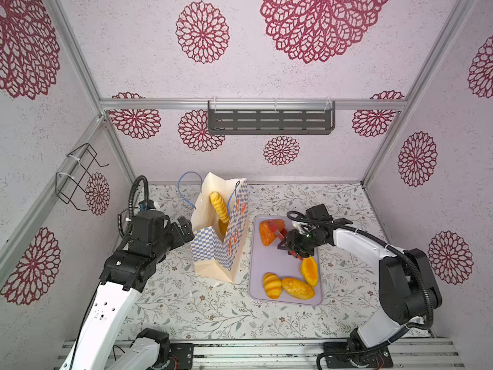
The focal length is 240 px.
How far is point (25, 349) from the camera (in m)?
0.639
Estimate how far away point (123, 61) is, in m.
0.846
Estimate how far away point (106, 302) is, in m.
0.435
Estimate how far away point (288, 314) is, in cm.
83.9
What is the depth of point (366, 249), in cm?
55.6
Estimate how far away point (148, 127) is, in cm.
104.2
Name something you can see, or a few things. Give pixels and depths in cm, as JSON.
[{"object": "small striped fake croissant", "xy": [272, 284], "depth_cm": 86.7}, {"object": "golden oval fake roll", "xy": [296, 289], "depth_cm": 84.3}]
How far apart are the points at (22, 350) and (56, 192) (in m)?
0.420
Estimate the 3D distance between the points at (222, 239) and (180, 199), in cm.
52.8
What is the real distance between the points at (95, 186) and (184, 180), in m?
0.440
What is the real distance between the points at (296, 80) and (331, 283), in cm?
76.2
